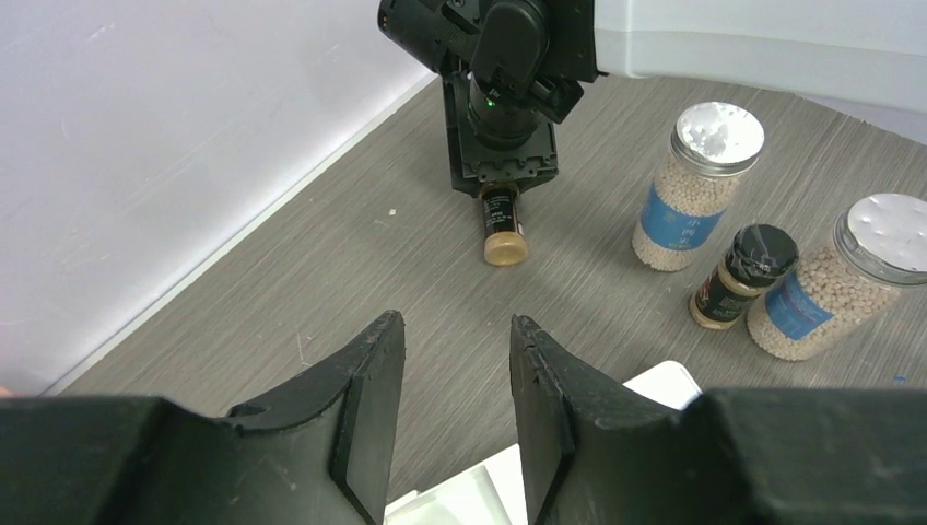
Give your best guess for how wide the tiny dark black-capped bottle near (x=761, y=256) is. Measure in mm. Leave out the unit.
36
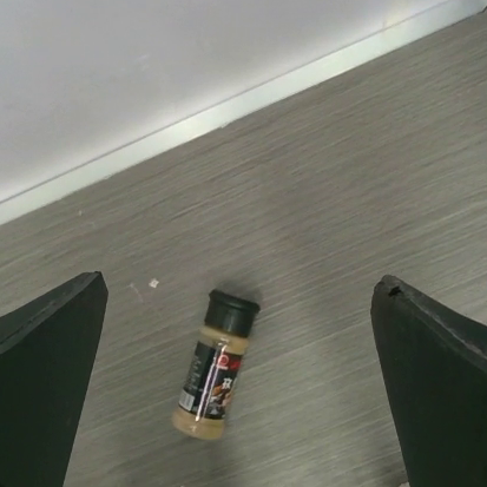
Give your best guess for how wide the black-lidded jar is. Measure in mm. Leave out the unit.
35
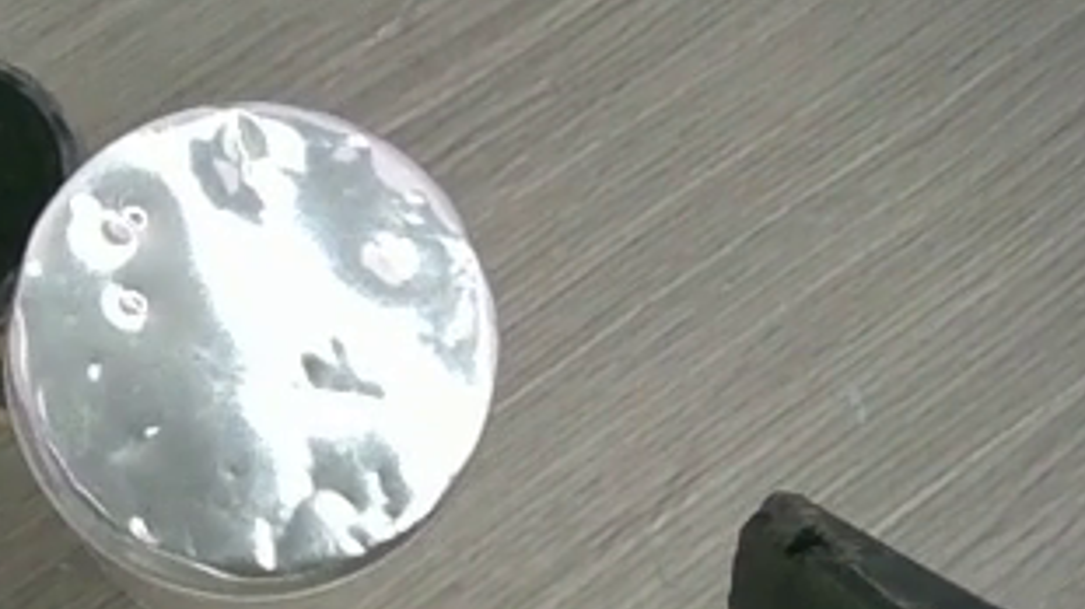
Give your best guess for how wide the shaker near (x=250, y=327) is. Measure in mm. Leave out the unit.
56
